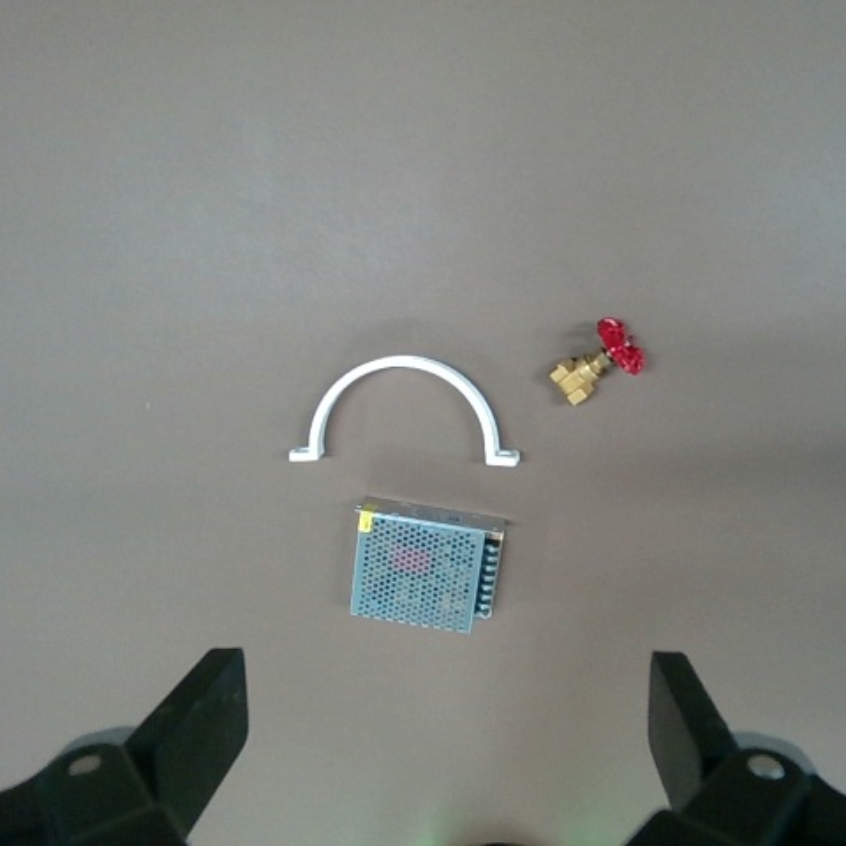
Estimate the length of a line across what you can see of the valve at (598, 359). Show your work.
Physical size ≈ 7.1 cm
Edges: (560, 387), (632, 337)
Size in pixels = √((632 - 560)² + (387 - 337)²) = 88 px
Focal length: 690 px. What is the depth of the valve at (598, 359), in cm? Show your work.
Depth = focal length × physical size / size in pixels = 690 × 7.1 / 88 = 55.7 cm
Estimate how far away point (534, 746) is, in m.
0.66
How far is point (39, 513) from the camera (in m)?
0.64
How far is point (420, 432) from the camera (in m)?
0.61
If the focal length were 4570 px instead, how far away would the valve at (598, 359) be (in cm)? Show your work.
Depth = focal length × physical size / size in pixels = 4570 × 7.1 / 88 = 368.7 cm
